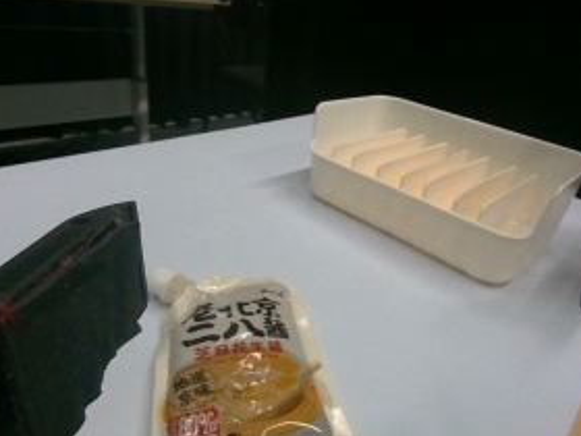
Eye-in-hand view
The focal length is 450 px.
pouch (x, y)	column 239, row 370
